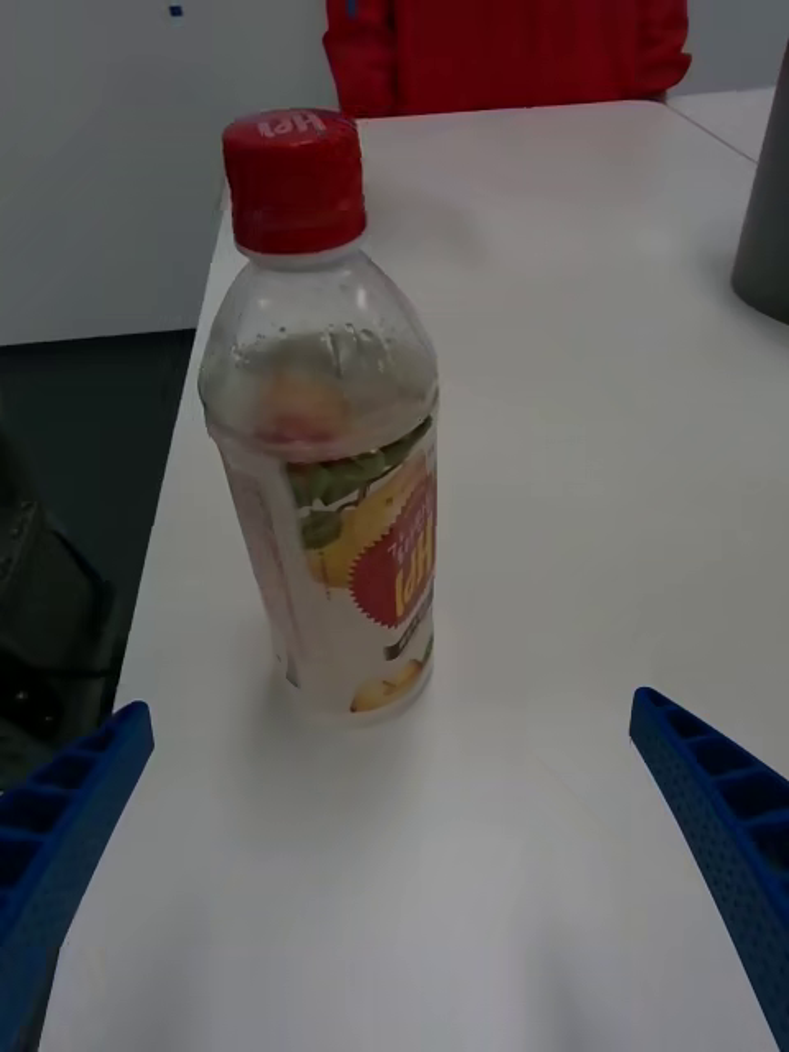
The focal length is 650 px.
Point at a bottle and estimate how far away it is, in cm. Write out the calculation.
Position in the image: (321, 403)
Edge pixels: (206, 416), (434, 416)
Size in the image = 434 - 206 = 228 px
True size ≈ 6.1 cm
Depth = focal length · true size / size in the image = 650 · 6.1 / 228 = 17.4 cm
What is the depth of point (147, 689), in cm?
27.6
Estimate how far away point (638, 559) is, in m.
0.324
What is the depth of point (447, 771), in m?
0.249
